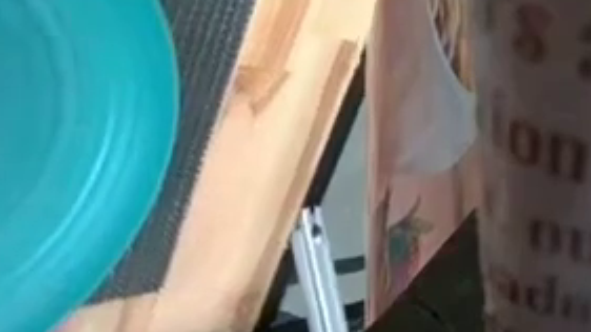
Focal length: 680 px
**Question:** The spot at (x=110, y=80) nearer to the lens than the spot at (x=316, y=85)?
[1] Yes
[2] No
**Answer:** [1]

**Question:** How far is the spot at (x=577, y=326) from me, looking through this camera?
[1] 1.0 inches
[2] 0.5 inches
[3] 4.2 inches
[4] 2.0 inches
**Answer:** [4]

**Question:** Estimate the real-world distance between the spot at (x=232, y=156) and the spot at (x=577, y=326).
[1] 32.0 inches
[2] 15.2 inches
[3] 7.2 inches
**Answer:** [2]

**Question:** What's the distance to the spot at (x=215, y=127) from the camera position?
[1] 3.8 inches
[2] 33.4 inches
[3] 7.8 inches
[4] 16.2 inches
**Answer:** [4]

